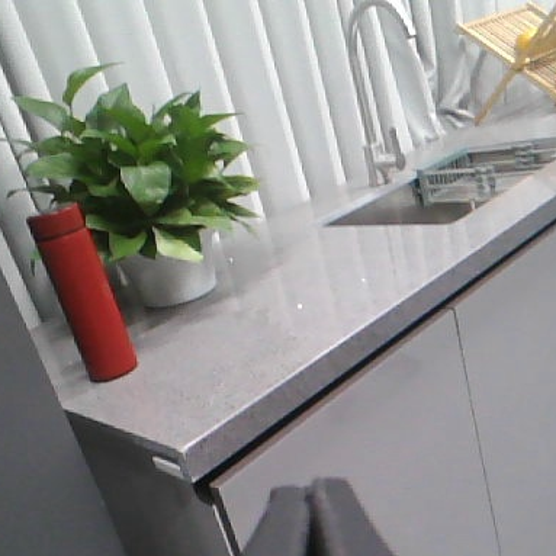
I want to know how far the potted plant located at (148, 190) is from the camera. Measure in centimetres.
100.1 cm.
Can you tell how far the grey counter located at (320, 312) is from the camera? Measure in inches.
39.1 in.
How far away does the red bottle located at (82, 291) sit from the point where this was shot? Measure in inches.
35.3 in.
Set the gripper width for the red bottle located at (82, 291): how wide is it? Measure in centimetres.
6.4 cm.
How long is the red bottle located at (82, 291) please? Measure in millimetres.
230 mm.
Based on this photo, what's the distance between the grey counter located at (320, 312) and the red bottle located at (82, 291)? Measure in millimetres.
317 mm.
